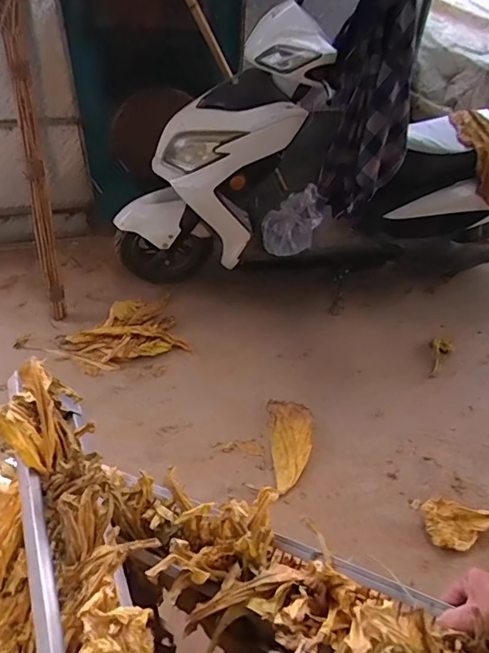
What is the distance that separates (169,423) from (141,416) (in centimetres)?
10.4

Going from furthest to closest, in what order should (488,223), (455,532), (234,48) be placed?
(234,48) > (488,223) > (455,532)

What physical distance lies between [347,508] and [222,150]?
3.903ft

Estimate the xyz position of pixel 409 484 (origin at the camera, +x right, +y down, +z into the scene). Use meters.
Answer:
(0.509, 0.486, 1.447)

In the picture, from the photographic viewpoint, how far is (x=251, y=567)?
22.35 inches

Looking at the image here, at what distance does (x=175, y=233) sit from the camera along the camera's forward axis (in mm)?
1865

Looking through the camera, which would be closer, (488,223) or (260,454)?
(260,454)

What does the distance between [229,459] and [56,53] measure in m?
1.814

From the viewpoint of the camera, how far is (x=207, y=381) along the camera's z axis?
1.772 meters

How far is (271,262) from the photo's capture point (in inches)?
74.17

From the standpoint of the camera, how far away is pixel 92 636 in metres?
0.368

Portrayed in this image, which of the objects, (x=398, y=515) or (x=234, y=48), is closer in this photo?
(x=398, y=515)

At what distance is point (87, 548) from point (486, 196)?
1.945 metres

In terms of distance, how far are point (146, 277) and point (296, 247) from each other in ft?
2.291

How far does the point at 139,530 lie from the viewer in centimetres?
64.7

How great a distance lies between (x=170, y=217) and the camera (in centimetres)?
183.4

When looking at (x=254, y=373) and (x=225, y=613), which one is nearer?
(x=225, y=613)

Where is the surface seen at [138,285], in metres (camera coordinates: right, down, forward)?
(-0.527, -0.205, 2.310)

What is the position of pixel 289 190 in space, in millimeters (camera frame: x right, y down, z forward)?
(230, -696, 2400)

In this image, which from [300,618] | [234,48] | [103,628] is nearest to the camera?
[103,628]

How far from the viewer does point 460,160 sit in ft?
5.915

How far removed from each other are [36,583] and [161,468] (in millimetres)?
1007

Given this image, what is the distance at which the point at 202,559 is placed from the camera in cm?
54.8
